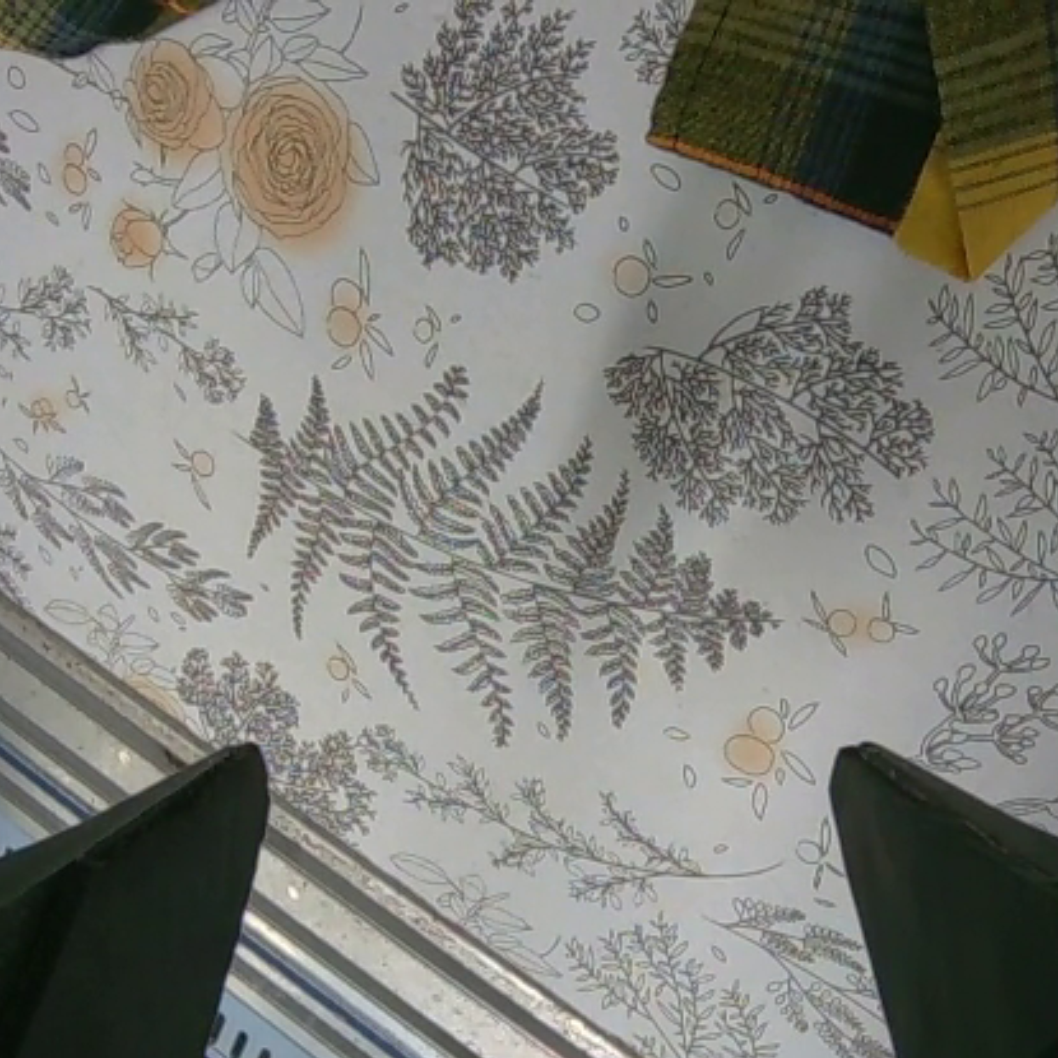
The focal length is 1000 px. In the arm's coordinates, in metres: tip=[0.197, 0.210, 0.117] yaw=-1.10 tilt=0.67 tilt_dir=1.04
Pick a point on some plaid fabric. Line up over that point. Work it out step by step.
Plaid fabric: pixel (934, 121)
Spot straight below the gripper: (731, 568)
Gap right in the picture ~ 0.039 m
Gap up in the picture ~ 0.096 m
Picture right, in the arm's axes = (cos(yaw), sin(yaw)) = (cos(-1.10), sin(-1.10)) = (0.454, -0.891)
Picture up, in the arm's axes = (-sin(yaw), cos(yaw)) = (0.891, 0.454)
Move = gap right * picture right + gap up * picture up = 0.039 * (0.454, -0.891) + 0.096 * (0.891, 0.454) = (0.103, 0.009) m
Goal = tip + move = (0.197, 0.210) + (0.103, 0.009) = (0.300, 0.219) m
Distance to move = sqrt(0.103**2 + 0.009**2) = 0.103 m
Lined up to begin with (within 0.02 m)? 0.103 >= 0.02, so no
